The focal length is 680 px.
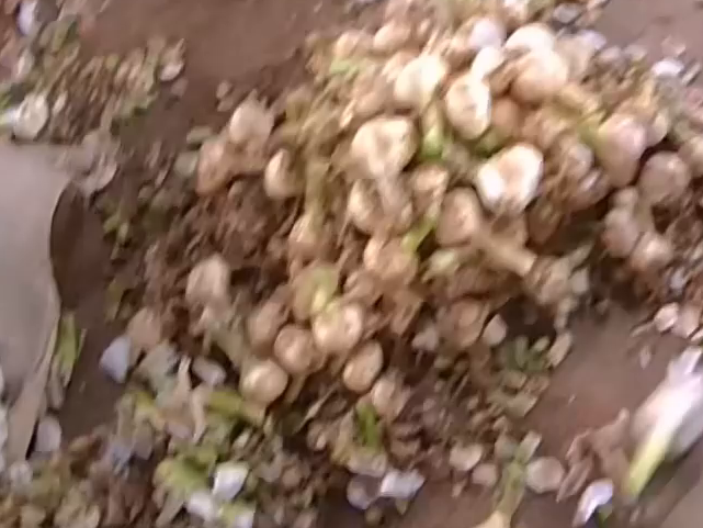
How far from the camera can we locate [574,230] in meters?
0.707

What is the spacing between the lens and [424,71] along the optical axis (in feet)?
2.062

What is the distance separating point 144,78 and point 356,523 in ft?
2.090

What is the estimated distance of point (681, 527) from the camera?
373 mm

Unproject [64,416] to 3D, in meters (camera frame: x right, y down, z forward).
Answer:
(-0.353, 0.169, 0.734)

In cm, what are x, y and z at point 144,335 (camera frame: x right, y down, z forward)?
(-23.8, 7.6, 73.2)

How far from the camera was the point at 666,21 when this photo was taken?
845 mm

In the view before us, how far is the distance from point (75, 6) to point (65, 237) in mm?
441

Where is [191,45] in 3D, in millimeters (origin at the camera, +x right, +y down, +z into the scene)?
(-247, -301, 921)

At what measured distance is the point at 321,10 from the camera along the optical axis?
36.26 inches

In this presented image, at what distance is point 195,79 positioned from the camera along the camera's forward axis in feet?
2.951

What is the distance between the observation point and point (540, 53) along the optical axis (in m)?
0.652

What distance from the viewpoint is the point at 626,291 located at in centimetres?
69.1

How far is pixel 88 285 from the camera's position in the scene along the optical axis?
2.621 ft
